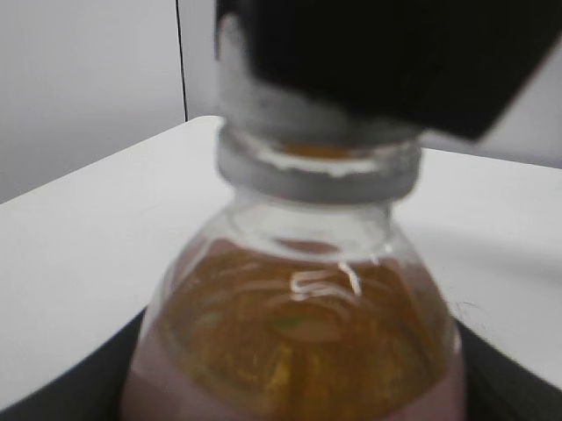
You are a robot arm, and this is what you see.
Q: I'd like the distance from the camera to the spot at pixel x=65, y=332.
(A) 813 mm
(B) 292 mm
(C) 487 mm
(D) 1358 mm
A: B
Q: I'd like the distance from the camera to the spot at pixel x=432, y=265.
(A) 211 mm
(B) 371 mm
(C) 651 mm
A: B
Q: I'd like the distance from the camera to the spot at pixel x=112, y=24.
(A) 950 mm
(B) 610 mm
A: B
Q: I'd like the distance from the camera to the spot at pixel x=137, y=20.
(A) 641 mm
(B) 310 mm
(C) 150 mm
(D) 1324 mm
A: A
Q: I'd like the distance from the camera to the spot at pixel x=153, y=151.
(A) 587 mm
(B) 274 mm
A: A
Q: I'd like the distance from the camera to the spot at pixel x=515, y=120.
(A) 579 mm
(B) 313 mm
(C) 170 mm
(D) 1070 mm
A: A
